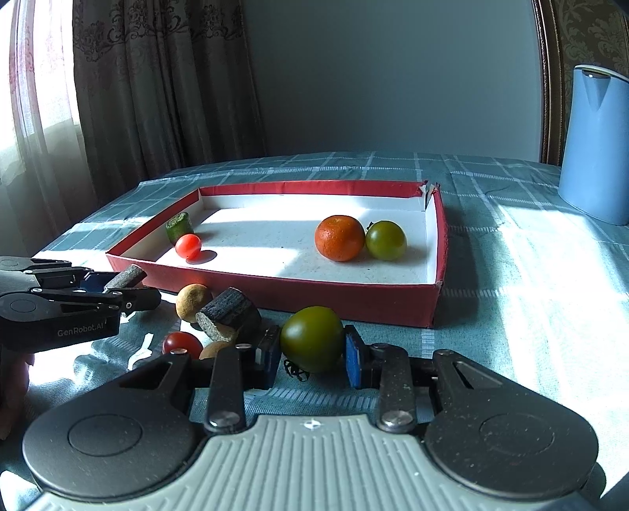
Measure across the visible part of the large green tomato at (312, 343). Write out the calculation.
Real size: about 3.1 cm
Edge pixels: (312, 306), (312, 372)
Size in the image = 372 - 306 = 66 px
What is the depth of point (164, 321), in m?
0.215
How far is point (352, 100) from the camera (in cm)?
106.9
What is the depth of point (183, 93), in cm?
92.4
